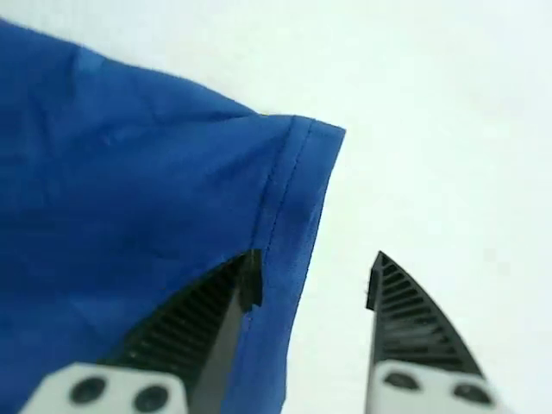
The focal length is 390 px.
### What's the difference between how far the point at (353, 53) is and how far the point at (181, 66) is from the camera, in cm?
3.1 cm

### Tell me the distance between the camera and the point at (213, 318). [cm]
9.8 cm

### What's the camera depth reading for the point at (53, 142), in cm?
17.4 cm

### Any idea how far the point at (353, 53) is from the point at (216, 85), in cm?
8.5 cm

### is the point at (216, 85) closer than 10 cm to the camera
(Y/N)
N

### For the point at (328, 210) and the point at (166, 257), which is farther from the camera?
The point at (328, 210)

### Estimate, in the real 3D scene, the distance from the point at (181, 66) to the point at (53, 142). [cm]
7.0 cm

